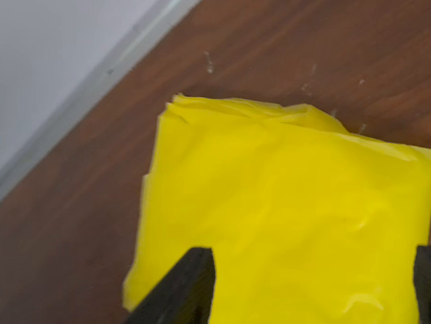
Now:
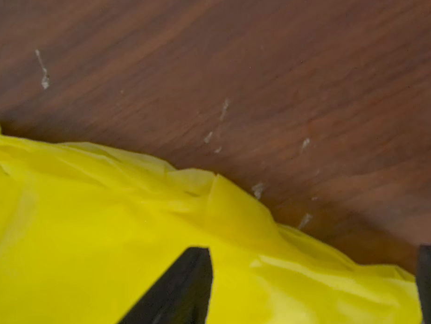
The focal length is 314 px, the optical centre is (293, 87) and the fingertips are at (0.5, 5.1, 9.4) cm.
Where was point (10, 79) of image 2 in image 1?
[190, 70]
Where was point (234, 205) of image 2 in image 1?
[321, 117]
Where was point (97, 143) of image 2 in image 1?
[240, 97]
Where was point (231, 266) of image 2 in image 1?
[318, 144]
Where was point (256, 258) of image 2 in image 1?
[334, 135]
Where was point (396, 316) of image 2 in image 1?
[418, 170]
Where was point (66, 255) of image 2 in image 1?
[222, 159]
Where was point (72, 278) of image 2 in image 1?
[226, 172]
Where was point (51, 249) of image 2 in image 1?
[213, 157]
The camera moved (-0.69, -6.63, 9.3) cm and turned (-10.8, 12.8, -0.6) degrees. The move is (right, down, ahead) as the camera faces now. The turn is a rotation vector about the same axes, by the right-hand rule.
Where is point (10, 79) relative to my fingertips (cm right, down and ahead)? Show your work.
In image 1: (190, 70)
Lens distortion: small
Without the rotation = (190, 70) rotated by (10.8, -12.8, 0.6) degrees = (100, 2)
Parallax in x = 100 - 10 = 90 px
Pixels from centre = 100 - 293 = -193 px
Depth = (focal length * move right - pixels from centre * move ahead) / parallax = (314 * (-0.69) - (-193) * 9.3) / 90 = (-216.66 - (-1794.9)) / 90 = 1578.24 / 90 = 17.5 cm
Right of the camera = (x - centre x) * depth / focal length = (10 - 293) * 17.5 / 314 = -15.8 cm
Down from the camera = (y - centre y) * depth / focal length = (79 - 87) * 17.5 / 314 = -0.4 cm
From the fingertips = (right, down, depth) - fingertips = (-15.8, -0.4, 17.5) - (0.5, 5.1, 9.4) = (-16.3, -5.5, 8.1) cm
Between the fingers? no
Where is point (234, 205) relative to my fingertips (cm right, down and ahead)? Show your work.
In image 1: (321, 117)
Lens distortion: small
Without the rotation = (321, 117) rotated by (10.8, -12.8, 0.6) degrees = (250, 57)
Parallax in y = 57 - 205 = -148 px
Pixels from centre = 57 - 87 = -30 px
Depth = (focal length * move down - pixels from centre * move ahead) / parallax = (314 * (-6.63) - (-30) * 9.3) / (-148) = (-2081.82 - (-279)) / (-148) = -1802.82 / (-148) = 12.2 cm
Right of the camera ≈ -2.3 cm
Down from the camera ≈ 4.3 cm
From the fingertips = (right, down, depth) - fingertips = (-2.3, 4.3, 12.2) - (0.5, 5.1, 9.4) = (-2.8, -0.8, 2.8) cm
Between the fingers? no
